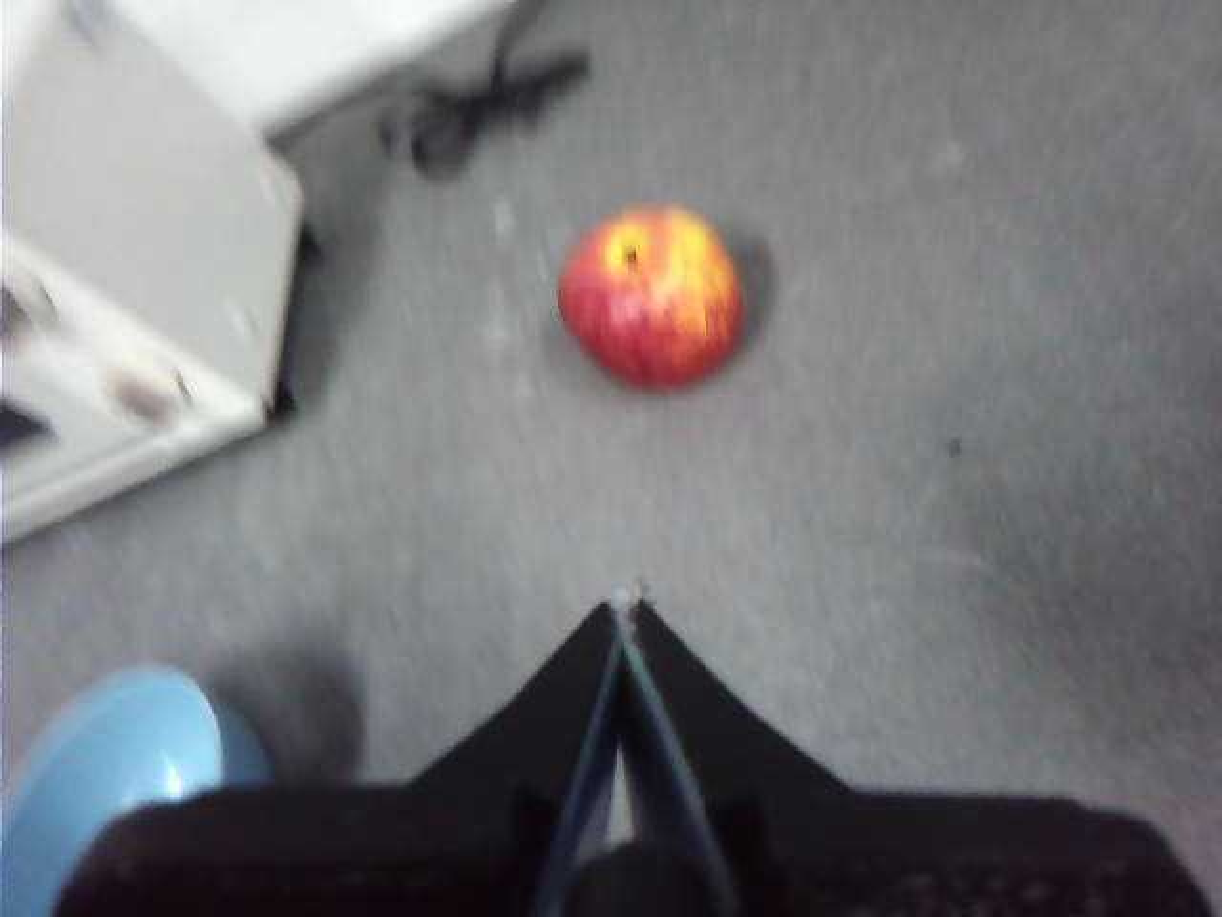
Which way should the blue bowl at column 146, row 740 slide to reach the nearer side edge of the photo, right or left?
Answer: left
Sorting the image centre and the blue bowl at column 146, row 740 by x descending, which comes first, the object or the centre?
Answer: the centre
